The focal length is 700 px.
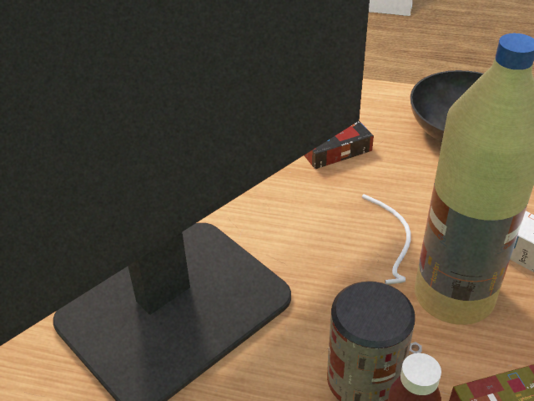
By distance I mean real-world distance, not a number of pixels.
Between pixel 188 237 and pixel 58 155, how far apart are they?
1.001 ft

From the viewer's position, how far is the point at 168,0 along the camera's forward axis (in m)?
0.537

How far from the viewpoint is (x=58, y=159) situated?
1.770 feet

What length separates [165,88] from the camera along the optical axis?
58.0cm

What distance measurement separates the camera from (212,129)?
64.8 centimetres

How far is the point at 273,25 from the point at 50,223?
0.864ft

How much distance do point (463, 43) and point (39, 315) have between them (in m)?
2.124

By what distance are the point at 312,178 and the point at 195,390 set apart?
34.0 centimetres

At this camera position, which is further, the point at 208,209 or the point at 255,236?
the point at 255,236

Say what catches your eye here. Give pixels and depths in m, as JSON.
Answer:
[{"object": "bottle", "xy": [480, 189], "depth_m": 0.610}]

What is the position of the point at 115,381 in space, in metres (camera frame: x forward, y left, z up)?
(0.683, 0.149, -0.177)

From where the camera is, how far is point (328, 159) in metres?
0.925

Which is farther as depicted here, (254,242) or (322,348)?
(254,242)

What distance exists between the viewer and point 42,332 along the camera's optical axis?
0.740 m

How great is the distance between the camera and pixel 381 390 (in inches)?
25.15

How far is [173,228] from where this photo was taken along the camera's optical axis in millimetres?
681

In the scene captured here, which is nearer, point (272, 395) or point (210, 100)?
point (210, 100)

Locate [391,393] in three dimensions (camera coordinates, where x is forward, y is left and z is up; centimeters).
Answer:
(56.9, -10.2, -15.7)
